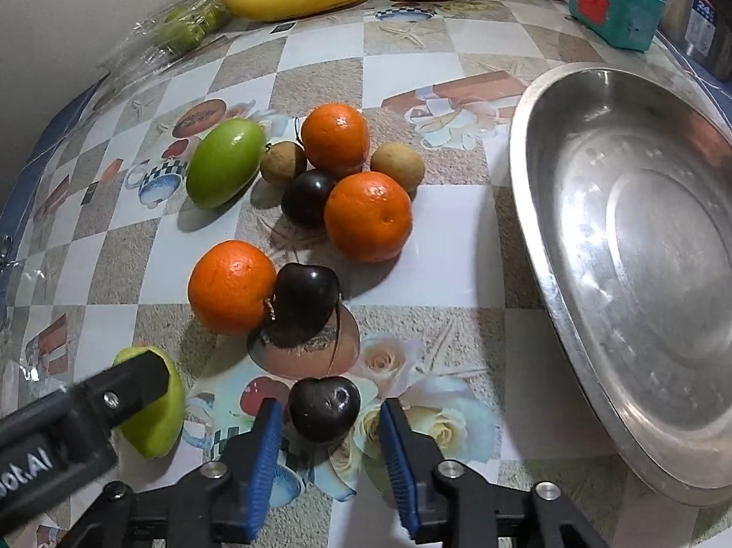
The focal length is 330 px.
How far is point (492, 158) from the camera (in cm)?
13.8
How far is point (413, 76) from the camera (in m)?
0.163
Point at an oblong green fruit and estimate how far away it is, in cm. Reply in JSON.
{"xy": [227, 156], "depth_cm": 15.1}
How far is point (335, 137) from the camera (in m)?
0.132
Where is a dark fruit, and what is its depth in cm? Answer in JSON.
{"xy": [324, 408], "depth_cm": 11.7}
